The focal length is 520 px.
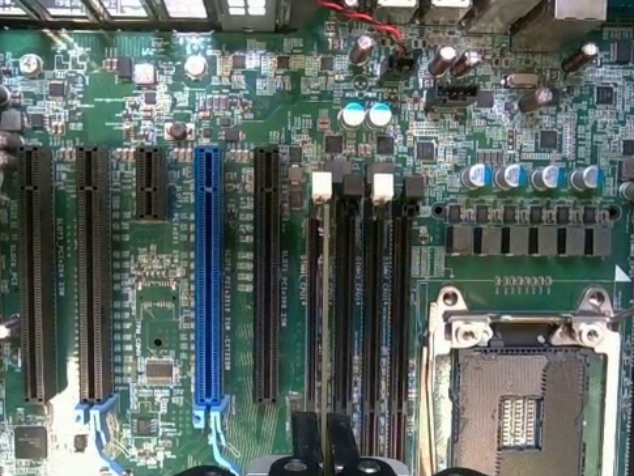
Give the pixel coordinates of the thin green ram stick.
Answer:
(323, 343)

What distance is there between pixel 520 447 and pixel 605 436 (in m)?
0.03

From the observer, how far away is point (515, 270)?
7.68 inches

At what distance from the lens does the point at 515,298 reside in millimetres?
195

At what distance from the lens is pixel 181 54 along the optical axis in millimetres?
185

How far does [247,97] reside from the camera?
18.7cm

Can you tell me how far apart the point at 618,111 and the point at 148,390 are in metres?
0.20

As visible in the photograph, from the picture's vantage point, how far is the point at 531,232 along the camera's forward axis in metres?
0.19

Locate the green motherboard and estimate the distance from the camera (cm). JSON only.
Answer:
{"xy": [166, 149], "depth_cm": 18.4}

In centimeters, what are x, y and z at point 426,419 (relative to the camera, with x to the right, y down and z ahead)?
(4.1, 6.7, 19.0)

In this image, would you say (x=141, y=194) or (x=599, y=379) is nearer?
(x=141, y=194)

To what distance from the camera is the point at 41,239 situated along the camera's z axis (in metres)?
0.17

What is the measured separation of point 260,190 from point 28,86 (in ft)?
0.30

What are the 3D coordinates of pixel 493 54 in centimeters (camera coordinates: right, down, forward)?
(6.4, -6.6, 19.5)

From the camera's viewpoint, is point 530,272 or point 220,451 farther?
point 530,272

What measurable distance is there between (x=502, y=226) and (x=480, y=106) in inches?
1.76

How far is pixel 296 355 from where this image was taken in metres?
0.19

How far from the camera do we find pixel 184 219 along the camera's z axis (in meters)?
0.18
